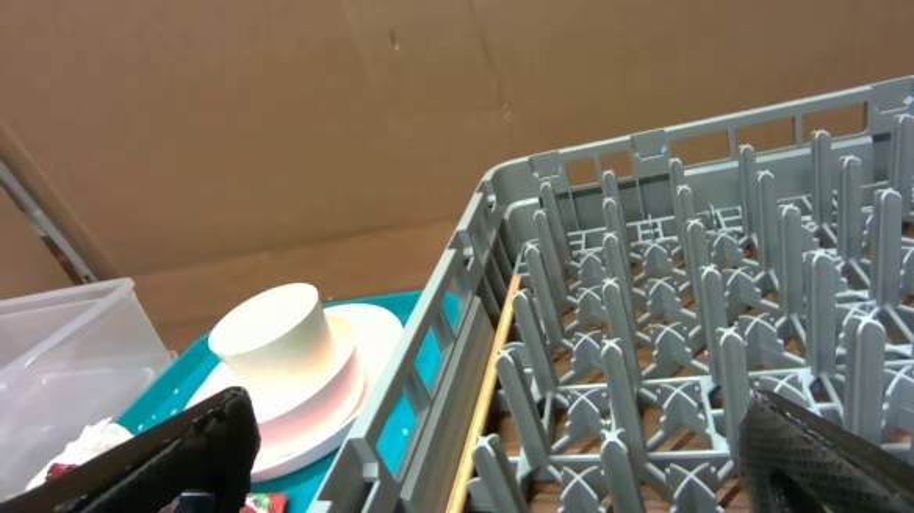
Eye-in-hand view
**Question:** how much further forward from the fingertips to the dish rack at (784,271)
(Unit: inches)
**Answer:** around 8.3 in

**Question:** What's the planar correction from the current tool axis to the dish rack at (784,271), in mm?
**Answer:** 182 mm right; 87 mm down

